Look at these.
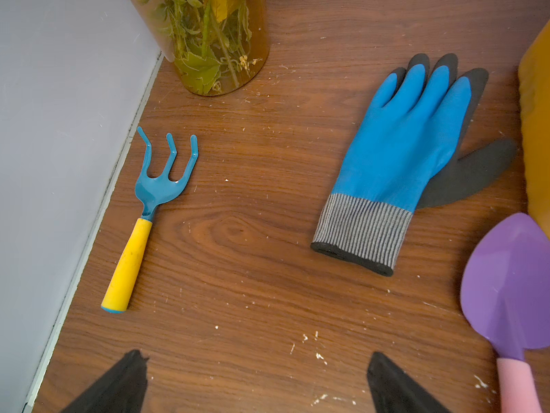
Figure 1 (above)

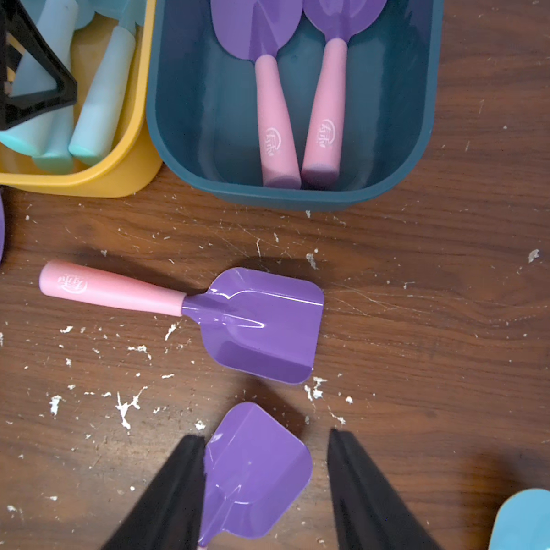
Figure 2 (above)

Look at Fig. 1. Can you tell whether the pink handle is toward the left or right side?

right

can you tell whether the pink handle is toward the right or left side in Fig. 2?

left

